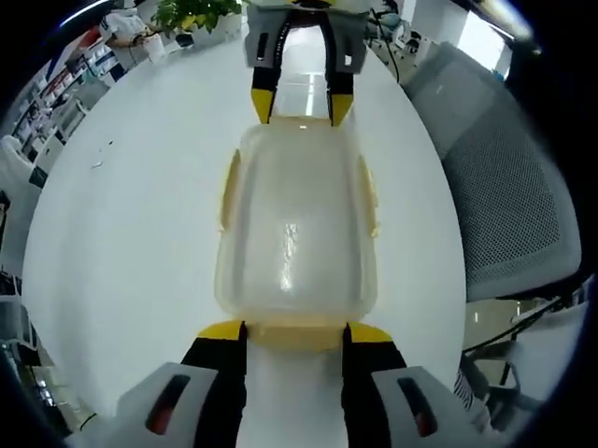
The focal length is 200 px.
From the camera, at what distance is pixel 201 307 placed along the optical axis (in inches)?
5.99

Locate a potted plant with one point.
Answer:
(192,13)

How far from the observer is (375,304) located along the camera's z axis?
15.4 centimetres

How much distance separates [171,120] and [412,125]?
15.51 inches

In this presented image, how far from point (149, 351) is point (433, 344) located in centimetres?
28.7

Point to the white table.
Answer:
(121,232)

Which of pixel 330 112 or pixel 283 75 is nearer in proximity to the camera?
pixel 330 112

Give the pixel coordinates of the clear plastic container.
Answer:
(294,232)

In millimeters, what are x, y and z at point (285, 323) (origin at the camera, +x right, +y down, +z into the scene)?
(-6, 55, 110)

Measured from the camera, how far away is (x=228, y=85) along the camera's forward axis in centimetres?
27.6

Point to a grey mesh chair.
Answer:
(505,187)

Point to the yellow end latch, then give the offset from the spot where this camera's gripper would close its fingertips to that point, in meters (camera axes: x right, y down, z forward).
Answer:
(294,339), offset (0.002, 0.016, -0.016)

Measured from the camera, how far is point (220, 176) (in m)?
0.198

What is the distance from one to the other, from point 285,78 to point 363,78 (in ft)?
0.519

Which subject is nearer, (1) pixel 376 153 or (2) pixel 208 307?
(2) pixel 208 307

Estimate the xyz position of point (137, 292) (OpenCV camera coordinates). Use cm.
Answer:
(-16.8, 6.5, 15.3)

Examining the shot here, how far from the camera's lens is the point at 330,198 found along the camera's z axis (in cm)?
16.2

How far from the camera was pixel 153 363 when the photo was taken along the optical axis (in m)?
0.127

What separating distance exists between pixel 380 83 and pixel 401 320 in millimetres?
412

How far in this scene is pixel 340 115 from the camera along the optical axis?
15.9 centimetres

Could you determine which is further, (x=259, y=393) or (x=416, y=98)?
(x=416, y=98)

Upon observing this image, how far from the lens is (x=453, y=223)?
182 millimetres
